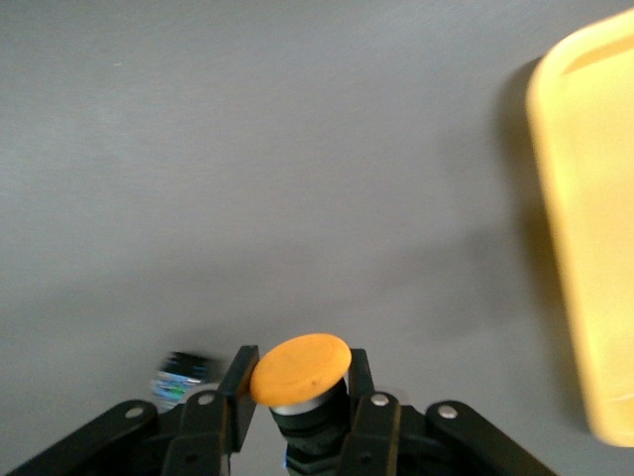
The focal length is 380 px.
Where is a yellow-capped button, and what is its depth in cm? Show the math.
Position in the image: (300, 369)
Edge pixels: (251, 394), (347, 346)
Apparent span = √((347 − 251)² + (394 − 346)²) = 107 px
Real span ≈ 3.8 cm
Distance from the camera = focal length × real span ÷ apparent span = 380 × 3.8 ÷ 107 = 13.5 cm
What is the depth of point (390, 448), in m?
0.088
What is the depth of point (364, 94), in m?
0.274
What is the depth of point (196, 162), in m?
0.286
